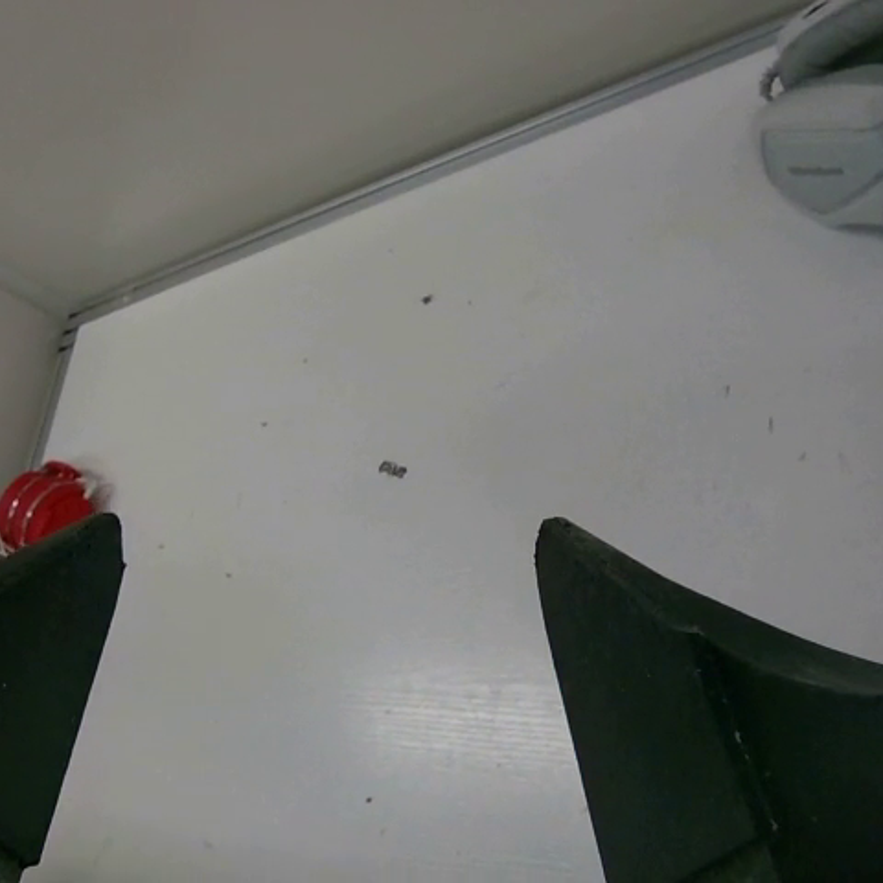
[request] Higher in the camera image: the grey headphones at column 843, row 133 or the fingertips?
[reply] the grey headphones at column 843, row 133
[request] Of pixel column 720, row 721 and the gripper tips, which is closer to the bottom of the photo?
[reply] pixel column 720, row 721
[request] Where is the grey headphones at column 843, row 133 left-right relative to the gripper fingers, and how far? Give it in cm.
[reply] 29.2 to the right
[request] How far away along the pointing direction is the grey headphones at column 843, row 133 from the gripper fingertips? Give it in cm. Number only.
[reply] 32.8
